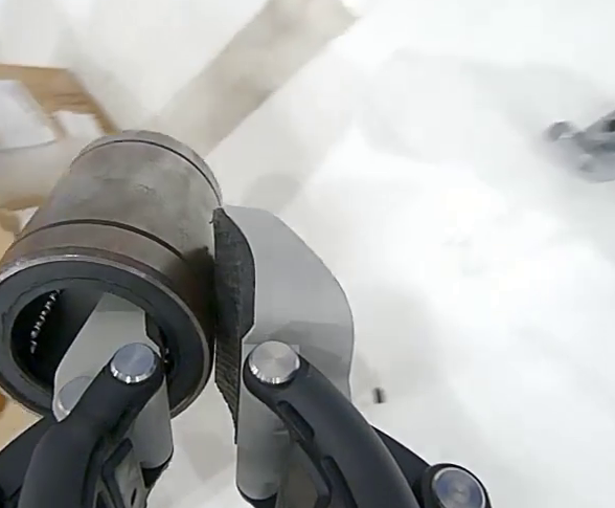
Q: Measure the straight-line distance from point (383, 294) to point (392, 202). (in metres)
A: 0.055 m
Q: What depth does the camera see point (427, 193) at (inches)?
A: 11.0 in
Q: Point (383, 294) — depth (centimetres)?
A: 30.5 cm
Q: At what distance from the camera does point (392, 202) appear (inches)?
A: 11.4 in
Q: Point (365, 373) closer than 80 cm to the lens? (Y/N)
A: Y
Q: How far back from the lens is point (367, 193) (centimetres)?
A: 29.5 cm
